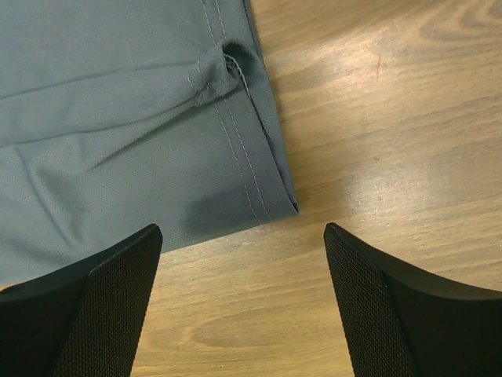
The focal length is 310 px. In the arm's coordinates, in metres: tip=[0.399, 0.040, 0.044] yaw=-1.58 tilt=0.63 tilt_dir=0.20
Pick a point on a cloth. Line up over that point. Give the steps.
Cloth: at (140, 121)
Spot straight below the gripper: (249, 212)
Error right in the image ≈ -0.061 m
Error up in the image ≈ 0.051 m
Image right, in the arm's axes = (cos(yaw), sin(yaw)) = (cos(-1.58), sin(-1.58)) = (-0.009, -1.000)
Image up, in the arm's axes = (-sin(yaw), cos(yaw)) = (1.000, -0.009)
Move = error right × image right + error up × image up = -0.061 × (-0.009, -1.000) + 0.051 × (1.000, -0.009) = (0.052, 0.061) m
New position = tip + move = (0.399, 0.040) + (0.052, 0.061) = (0.451, 0.101) m
Distance to move = √(0.052² + 0.061²) = 0.080 m
Lined up before the move (within 0.02 m)? 0.080 ≥ 0.02, so no
